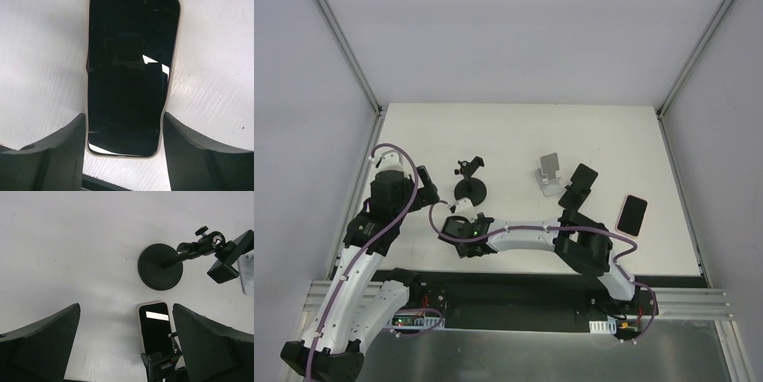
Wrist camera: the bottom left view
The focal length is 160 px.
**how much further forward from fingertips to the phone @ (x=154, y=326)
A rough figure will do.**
Looks like 8 cm.

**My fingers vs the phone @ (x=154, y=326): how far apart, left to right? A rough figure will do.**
Approximately 6 cm right.

